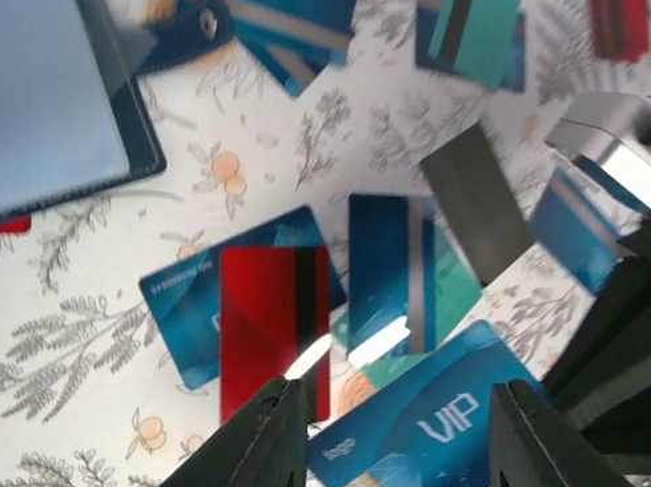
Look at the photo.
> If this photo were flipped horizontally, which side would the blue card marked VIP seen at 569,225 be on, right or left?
left
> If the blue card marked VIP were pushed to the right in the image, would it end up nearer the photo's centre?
no
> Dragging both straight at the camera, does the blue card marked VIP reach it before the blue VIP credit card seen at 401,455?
no
